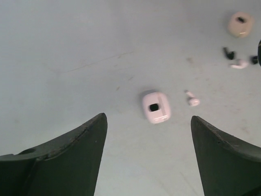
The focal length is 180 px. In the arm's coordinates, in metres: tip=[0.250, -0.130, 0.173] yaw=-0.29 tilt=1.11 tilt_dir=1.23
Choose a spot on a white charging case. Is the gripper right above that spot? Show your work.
White charging case: pixel (156, 107)
Where the gripper would land: (138, 129)
Error right in the picture ≈ 0.028 m
Error up in the picture ≈ 0.036 m
Picture right, in the arm's axes = (cos(yaw), sin(yaw)) = (cos(-0.29), sin(-0.29)) = (0.958, -0.286)
Picture up, in the arm's axes = (-sin(yaw), cos(yaw)) = (0.286, 0.958)
Move = error right * picture right + error up * picture up = 0.028 * (0.958, -0.286) + 0.036 * (0.286, 0.958) = (0.037, 0.026) m
New position = tip + move = (0.250, -0.130) + (0.037, 0.026) = (0.287, -0.104) m
Length of the move = sqrt(0.037^2 + 0.026^2) = 0.045 m
Lined up (within 0.02 m)? 0.045 >= 0.02, so no
